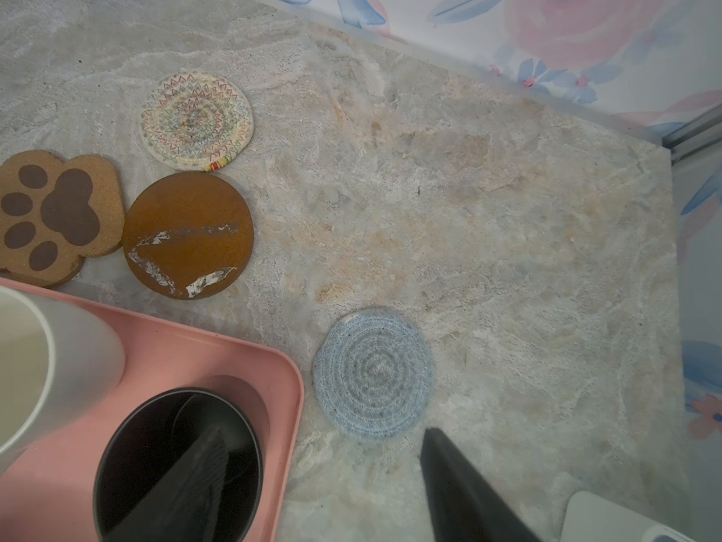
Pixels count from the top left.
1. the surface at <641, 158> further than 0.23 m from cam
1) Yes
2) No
1
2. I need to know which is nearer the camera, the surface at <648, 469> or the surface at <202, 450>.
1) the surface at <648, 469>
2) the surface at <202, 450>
2
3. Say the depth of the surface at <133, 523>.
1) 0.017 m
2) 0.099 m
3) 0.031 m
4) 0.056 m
4
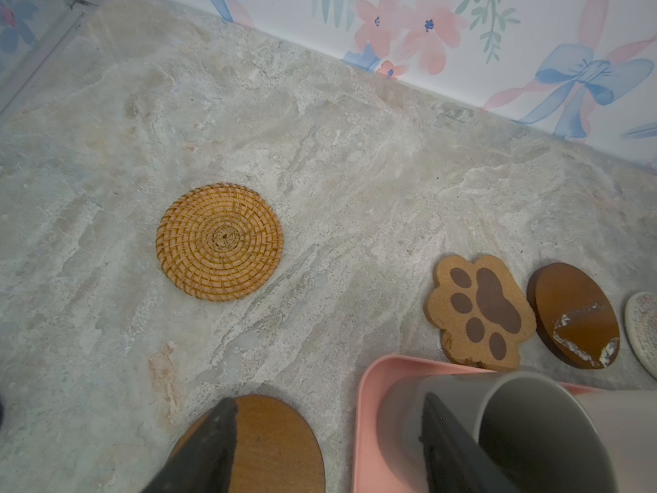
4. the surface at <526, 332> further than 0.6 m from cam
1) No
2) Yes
1
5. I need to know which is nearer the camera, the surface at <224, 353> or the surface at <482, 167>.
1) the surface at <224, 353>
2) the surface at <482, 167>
1
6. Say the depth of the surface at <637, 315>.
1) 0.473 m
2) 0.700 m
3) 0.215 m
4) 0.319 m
4
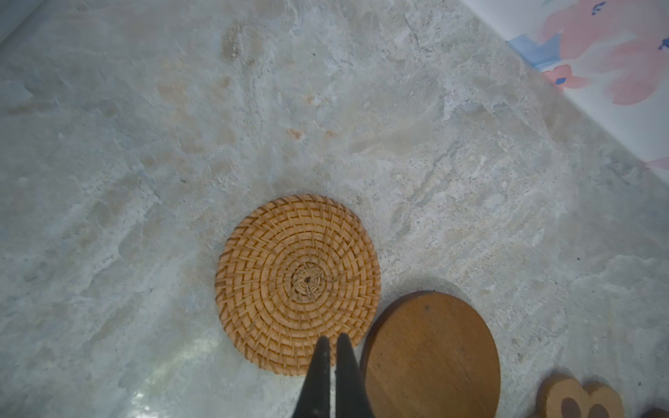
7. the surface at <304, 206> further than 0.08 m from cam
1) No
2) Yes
2
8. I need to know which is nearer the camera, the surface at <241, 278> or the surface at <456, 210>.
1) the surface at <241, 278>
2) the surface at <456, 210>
1
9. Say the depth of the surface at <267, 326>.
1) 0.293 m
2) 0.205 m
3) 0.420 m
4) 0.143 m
4
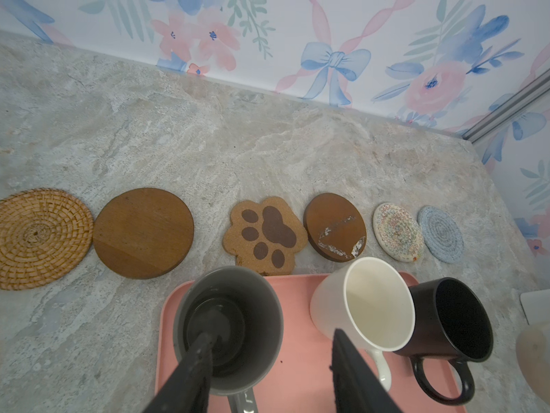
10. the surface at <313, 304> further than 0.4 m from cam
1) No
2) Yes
1
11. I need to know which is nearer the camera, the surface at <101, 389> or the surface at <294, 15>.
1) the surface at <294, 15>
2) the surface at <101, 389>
2
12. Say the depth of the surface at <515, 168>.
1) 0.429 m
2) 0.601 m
2
